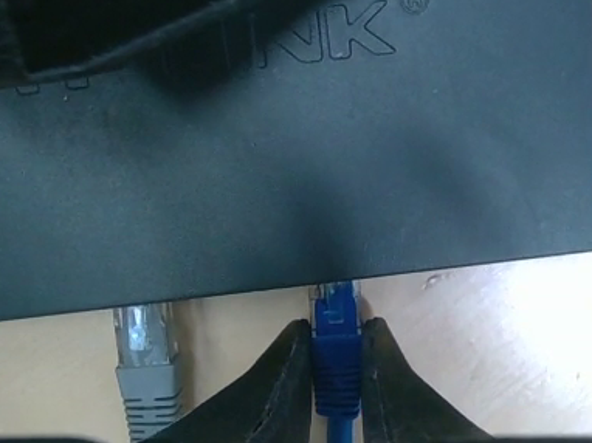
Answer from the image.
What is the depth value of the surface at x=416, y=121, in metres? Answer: 0.12 m.
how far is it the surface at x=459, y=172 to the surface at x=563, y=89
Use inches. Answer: 1 in.
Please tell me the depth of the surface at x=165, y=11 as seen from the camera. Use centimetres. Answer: 9 cm.
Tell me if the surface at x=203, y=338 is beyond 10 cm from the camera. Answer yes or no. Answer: Yes.
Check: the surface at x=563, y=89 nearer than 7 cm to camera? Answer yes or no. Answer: No.
